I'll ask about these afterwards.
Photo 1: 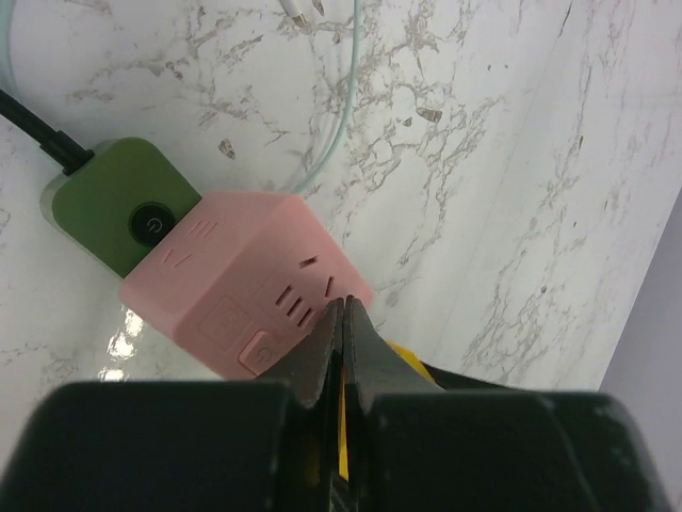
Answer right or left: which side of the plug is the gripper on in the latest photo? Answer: right
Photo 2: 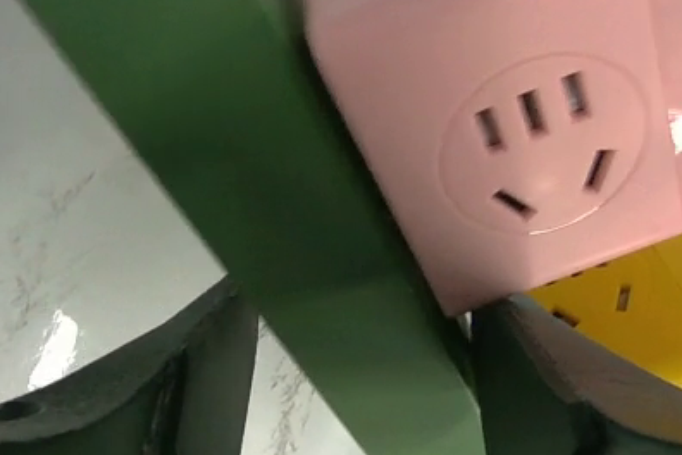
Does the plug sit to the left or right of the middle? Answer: right
